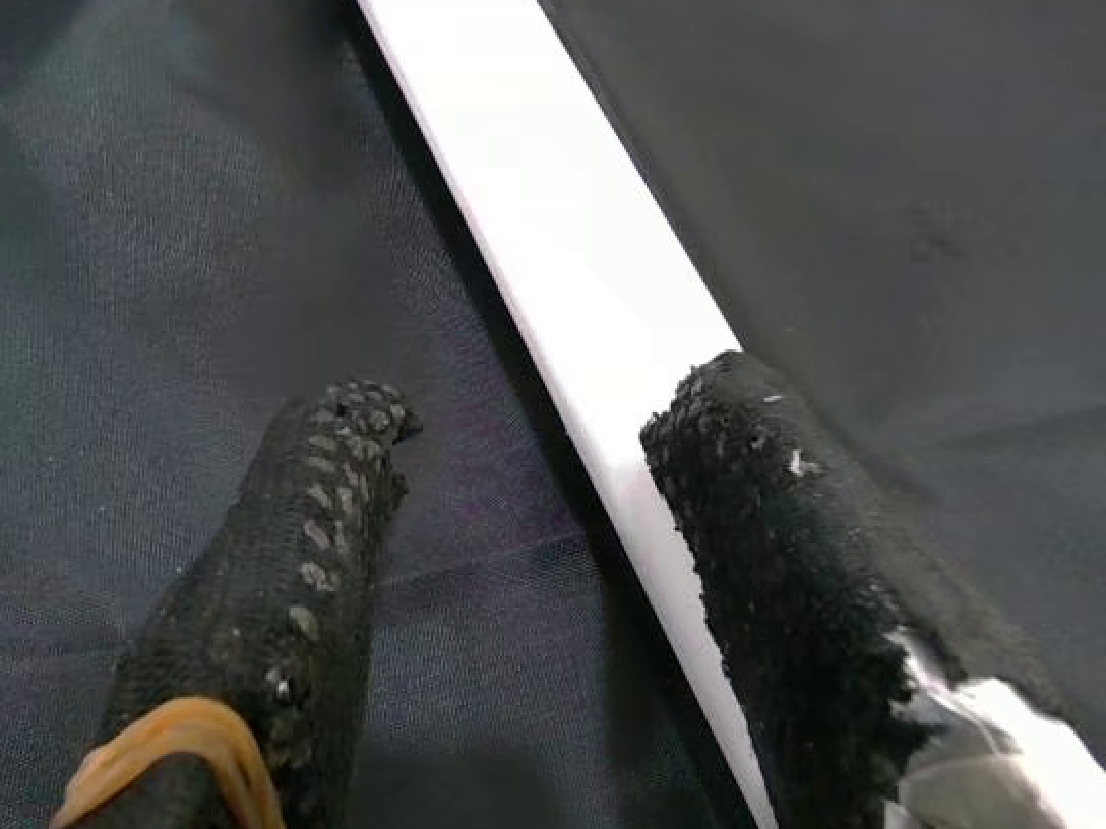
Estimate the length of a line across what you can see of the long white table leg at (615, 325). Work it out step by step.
Actual span ≈ 3.0 cm
Opposite edges: (536, 364), (702, 284)
Apparent span = √((702 - 536)² + (364 - 284)²) = 184 px
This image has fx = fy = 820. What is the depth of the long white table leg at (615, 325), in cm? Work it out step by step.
Depth = focal length · actual span / apparent span = 820 · 3.0 / 184 = 13.4 cm
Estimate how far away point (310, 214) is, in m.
0.157
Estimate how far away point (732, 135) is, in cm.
16.1
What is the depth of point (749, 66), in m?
0.169
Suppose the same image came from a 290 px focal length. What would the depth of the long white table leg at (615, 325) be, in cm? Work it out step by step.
Depth = focal length · actual span / apparent span = 290 · 3.0 / 184 = 4.7 cm
